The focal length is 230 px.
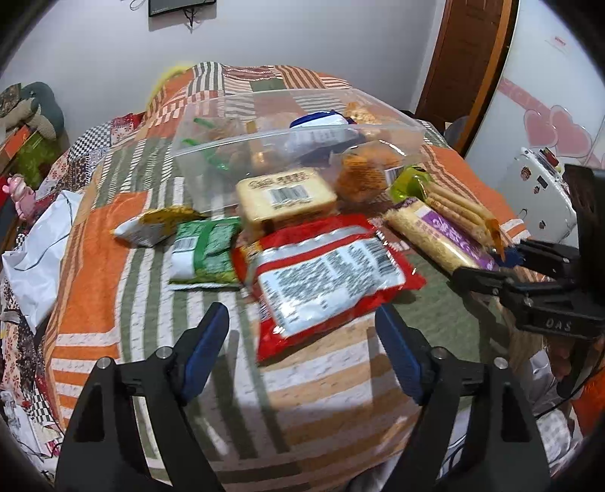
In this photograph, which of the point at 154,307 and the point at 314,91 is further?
the point at 314,91

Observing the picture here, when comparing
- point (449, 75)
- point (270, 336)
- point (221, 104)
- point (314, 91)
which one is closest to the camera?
point (270, 336)

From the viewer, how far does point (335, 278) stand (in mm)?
133

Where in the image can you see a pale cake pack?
(286, 197)

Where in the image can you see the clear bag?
(268, 148)

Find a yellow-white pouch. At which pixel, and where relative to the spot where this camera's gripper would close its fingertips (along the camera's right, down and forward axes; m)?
[155, 227], offset (-0.129, -0.050, 0.044)

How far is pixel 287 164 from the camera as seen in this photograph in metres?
0.20

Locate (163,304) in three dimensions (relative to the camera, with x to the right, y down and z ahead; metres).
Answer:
(-0.104, 0.044, 0.146)

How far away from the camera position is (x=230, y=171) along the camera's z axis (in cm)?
19.1

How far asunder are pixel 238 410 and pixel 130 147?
0.39 meters

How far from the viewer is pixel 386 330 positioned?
0.319 feet

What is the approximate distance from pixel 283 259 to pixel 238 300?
45 mm

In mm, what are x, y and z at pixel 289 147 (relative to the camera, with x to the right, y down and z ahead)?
(-12, -84, 190)

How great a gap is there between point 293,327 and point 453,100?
232.6 centimetres

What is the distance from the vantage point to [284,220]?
0.17 metres

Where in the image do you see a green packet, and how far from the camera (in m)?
[204,250], 0.158 m

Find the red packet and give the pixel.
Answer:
(325,280)

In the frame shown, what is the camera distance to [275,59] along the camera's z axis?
1217 mm

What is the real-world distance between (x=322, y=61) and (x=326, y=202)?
1764mm

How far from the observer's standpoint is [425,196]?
0.20 metres

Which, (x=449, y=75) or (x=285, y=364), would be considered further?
(x=449, y=75)

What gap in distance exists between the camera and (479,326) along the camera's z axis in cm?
13.8
